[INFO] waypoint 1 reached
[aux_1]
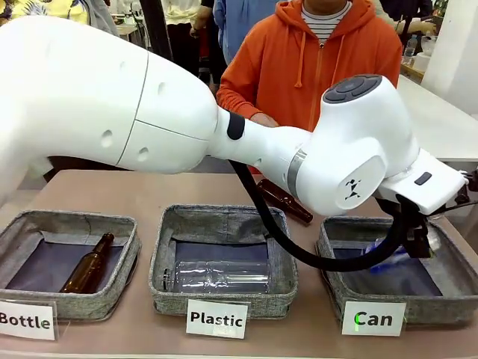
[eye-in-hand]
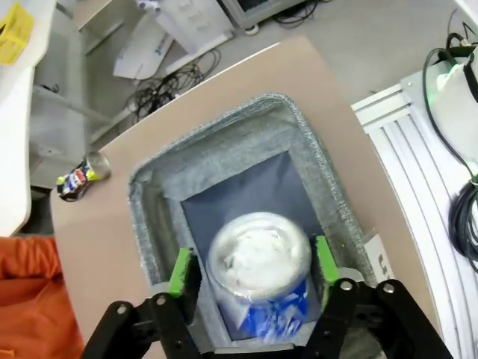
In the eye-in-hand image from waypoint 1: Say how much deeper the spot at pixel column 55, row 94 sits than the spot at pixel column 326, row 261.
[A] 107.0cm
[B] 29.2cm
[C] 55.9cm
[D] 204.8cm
[A] 107.0cm
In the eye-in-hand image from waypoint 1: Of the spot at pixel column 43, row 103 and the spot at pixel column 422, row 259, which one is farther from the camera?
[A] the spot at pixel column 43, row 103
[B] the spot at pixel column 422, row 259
[A] the spot at pixel column 43, row 103
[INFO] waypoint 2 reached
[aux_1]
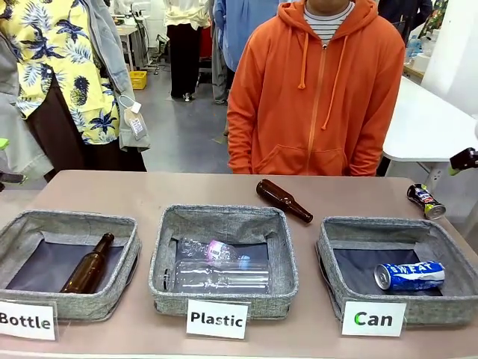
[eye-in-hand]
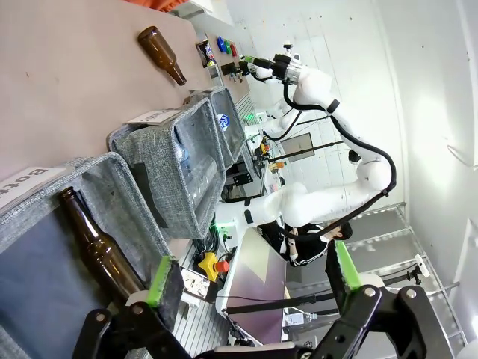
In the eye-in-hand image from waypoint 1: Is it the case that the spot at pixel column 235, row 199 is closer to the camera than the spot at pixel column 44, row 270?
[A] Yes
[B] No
[A] Yes
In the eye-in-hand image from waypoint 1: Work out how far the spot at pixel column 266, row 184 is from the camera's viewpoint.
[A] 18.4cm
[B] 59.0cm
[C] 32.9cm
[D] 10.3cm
[C] 32.9cm
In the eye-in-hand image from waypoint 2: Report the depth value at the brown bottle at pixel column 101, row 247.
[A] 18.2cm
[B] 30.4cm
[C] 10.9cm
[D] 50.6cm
[B] 30.4cm
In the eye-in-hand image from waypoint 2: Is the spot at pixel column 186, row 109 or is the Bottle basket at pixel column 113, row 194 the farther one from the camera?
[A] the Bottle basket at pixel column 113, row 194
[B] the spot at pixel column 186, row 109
[B] the spot at pixel column 186, row 109
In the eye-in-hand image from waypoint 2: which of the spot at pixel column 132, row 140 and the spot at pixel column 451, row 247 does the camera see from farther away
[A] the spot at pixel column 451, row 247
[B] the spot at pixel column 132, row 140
[A] the spot at pixel column 451, row 247
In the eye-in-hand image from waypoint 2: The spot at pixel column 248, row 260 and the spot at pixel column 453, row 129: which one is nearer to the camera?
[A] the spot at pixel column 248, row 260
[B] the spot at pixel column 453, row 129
[A] the spot at pixel column 248, row 260
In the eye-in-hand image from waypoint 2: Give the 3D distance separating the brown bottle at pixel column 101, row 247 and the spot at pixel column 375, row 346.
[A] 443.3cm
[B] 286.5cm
[B] 286.5cm
